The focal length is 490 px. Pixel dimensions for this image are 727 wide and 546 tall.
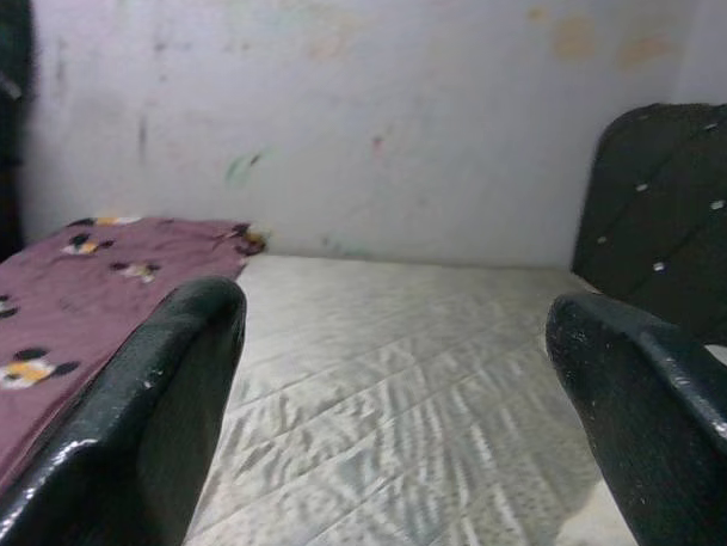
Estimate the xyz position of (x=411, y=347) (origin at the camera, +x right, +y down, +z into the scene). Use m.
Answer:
(0.106, 0.165, 1.082)

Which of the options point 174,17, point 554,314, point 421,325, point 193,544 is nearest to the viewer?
point 554,314

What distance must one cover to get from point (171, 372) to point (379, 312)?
3.891 ft

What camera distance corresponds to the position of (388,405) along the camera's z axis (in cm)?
86.6

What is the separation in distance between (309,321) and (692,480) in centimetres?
111.6

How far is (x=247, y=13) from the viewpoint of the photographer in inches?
55.94

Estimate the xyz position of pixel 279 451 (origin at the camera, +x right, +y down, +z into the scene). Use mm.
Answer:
(-127, 271, 738)

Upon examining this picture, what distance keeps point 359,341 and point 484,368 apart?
27.5cm

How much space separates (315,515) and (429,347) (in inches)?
20.81

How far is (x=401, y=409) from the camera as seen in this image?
857 millimetres

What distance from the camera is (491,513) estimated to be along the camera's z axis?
64.8 centimetres

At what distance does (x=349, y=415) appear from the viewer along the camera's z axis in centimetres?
83.1

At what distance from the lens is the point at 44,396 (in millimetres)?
793

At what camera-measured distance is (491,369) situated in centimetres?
101.9

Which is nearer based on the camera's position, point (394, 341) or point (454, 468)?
point (454, 468)

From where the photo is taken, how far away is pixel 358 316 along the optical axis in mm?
1222

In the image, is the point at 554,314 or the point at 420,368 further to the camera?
the point at 420,368

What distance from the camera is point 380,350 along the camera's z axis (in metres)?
1.058

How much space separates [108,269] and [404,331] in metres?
0.794

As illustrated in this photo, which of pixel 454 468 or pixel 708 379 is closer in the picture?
pixel 708 379

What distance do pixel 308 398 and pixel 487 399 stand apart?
0.334 metres

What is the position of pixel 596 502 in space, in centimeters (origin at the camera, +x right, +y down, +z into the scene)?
(27.7, 27.3, 57.2)

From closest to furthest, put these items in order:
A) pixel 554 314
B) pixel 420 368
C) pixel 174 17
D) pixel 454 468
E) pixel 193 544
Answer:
pixel 554 314 < pixel 193 544 < pixel 454 468 < pixel 420 368 < pixel 174 17
